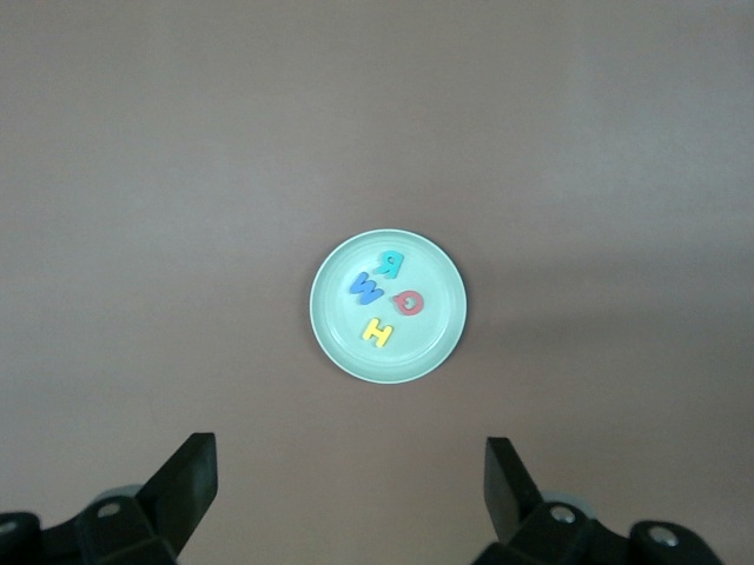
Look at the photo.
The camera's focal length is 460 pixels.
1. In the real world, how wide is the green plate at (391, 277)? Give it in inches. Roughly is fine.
Just about 8 inches.
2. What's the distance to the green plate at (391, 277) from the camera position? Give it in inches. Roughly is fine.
Around 24 inches.
